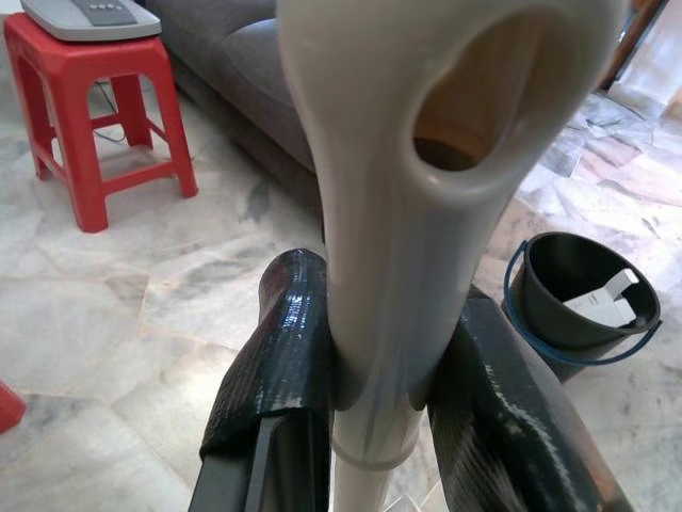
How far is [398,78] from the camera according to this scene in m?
0.06

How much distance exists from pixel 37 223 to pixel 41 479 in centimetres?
59.8

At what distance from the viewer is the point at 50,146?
107.1 cm

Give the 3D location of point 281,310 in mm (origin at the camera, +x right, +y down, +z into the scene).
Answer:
(-10, 9, 71)

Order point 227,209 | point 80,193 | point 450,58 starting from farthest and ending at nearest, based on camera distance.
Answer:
point 227,209, point 80,193, point 450,58

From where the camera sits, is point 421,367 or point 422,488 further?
point 422,488

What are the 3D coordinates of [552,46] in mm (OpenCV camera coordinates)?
(30, -30, 61)

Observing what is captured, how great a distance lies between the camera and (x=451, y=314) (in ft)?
0.21

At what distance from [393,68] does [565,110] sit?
27 millimetres

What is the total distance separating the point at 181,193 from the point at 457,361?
1.22 m

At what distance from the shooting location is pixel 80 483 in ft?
2.28

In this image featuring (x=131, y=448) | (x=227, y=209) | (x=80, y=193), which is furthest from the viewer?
(x=227, y=209)

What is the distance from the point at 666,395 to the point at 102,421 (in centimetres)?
119.7

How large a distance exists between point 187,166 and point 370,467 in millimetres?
1137

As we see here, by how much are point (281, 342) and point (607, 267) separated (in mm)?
1041

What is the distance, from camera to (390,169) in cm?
6.3

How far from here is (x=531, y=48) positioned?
0.06m

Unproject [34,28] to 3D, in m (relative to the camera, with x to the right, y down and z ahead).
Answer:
(-0.623, -0.461, 0.875)

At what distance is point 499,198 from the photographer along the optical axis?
6.5 cm

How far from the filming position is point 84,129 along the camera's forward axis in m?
0.91

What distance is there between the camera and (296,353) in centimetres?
6.2

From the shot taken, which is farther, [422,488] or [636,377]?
[636,377]

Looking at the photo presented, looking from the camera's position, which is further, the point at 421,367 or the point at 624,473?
the point at 624,473
